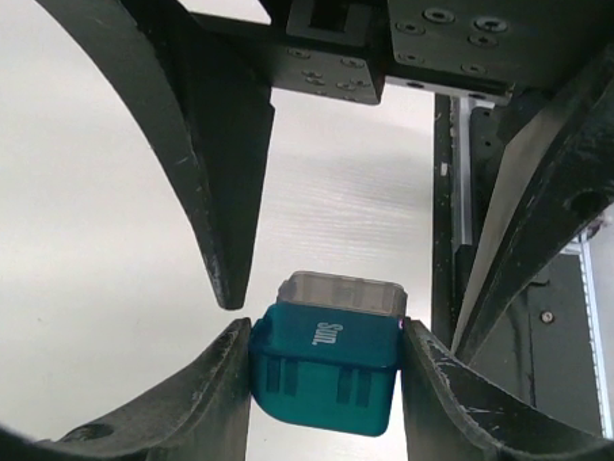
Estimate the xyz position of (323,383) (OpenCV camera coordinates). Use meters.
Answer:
(0.004, 0.040, 0.136)

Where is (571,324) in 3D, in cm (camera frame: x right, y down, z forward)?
(23.9, 8.5, 45.9)

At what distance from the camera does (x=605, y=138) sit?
9.9 cm

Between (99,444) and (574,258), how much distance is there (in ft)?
1.680

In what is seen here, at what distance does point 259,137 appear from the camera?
0.605 feet

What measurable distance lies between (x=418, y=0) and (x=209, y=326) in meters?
0.362

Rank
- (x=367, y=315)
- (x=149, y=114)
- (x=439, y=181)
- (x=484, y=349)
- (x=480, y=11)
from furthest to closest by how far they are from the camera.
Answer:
1. (x=439, y=181)
2. (x=484, y=349)
3. (x=367, y=315)
4. (x=149, y=114)
5. (x=480, y=11)

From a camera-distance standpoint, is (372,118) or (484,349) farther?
(372,118)

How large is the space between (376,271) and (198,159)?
1.119 ft

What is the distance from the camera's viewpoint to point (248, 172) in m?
0.179

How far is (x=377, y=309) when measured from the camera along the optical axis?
161mm

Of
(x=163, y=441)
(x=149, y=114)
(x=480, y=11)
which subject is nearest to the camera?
(x=163, y=441)

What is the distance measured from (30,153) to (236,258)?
0.388 metres

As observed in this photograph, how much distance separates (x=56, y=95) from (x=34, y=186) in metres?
0.102

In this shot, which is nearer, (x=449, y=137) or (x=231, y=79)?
(x=231, y=79)

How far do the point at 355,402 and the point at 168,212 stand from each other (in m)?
0.369

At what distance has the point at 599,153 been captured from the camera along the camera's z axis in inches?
4.05

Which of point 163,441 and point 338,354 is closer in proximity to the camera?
point 163,441

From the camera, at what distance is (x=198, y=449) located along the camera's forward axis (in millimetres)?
81

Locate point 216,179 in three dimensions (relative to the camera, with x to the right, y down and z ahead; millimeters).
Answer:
(-26, -14, 154)

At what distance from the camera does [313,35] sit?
14.2 cm

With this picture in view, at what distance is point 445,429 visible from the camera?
0.272ft

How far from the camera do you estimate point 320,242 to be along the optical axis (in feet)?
1.562
